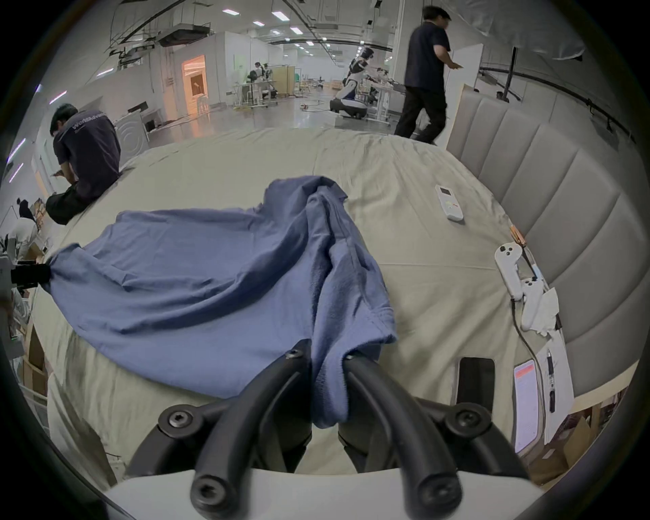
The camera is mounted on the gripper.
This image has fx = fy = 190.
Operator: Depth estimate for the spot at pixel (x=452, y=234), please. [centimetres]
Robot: 34.0 cm.
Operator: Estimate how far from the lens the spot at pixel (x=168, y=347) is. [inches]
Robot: 6.7 in.
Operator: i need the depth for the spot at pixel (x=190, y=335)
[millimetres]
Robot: 190 mm.
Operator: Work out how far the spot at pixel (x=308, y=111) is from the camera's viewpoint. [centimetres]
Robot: 331.4 cm.
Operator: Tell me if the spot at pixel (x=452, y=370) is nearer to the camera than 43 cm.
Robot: Yes.
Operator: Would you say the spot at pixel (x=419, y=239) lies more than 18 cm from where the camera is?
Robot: Yes.
